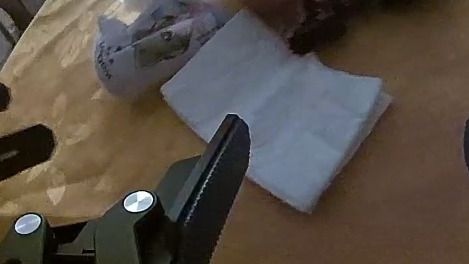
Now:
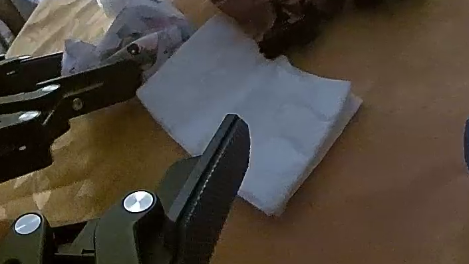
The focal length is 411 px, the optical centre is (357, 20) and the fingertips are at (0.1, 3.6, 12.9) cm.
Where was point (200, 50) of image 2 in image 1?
[227, 44]
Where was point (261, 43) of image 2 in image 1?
[290, 39]
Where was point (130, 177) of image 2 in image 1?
[154, 169]
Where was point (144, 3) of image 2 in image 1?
out of view
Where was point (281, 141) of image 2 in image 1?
[311, 137]
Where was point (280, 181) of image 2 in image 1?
[312, 176]
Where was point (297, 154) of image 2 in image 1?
[328, 150]
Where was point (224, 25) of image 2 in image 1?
[251, 21]
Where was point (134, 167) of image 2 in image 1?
[158, 159]
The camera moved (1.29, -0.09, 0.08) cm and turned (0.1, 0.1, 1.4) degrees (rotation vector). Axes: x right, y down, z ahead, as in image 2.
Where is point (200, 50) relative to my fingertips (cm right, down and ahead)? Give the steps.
Same point in image 1: (227, 44)
Lens distortion: too large to triangulate
Depth by eye ~ 18.0 cm
Right of the camera ~ -7.2 cm
Down from the camera ~ 1.4 cm
Offset = (right, down, depth) - fingertips = (-7.2, 1.4, 18.0) - (0.1, 3.6, 12.9) = (-7.3, -2.2, 5.1) cm
If I closed now, would that point be between the fingertips? no
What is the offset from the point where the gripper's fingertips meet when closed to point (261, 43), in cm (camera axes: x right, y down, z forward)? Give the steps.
Same point in image 1: (290, 39)
Lens distortion: small
Without the rotation = (290, 39) rotated by (-0.1, -0.1, -1.4) degrees = (290, 41)
Disparity in x = 290 - 261 = 29 px
Pixels from centre = 290 - 357 = -67 px
Depth = (focal length * move right - pixels from centre * move ahead) / disparity = (411 * 1.29 - (-67) * 0.08) / 29 = (530.19 - (-5.36)) / 29 = 535.55 / 29 = 18.5 cm
Right of the camera = (x - centre x) * depth / focal length = (261 - 357) * 18.5 / 411 = -4.3 cm
Down from the camera = (y - centre y) * depth / focal length = (43 - 20) * 18.5 / 411 = 1.0 cm
Offset = (right, down, depth) - fingertips = (-4.3, 1.0, 18.5) - (0.1, 3.6, 12.9) = (-4.4, -2.6, 5.6) cm
If I closed now, would that point be between the fingertips? no
